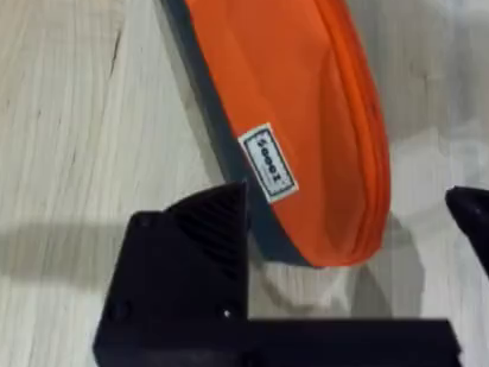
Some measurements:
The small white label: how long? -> Roughly 3.8 cm.
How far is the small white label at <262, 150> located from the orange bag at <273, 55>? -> Roughly 4.7 cm.
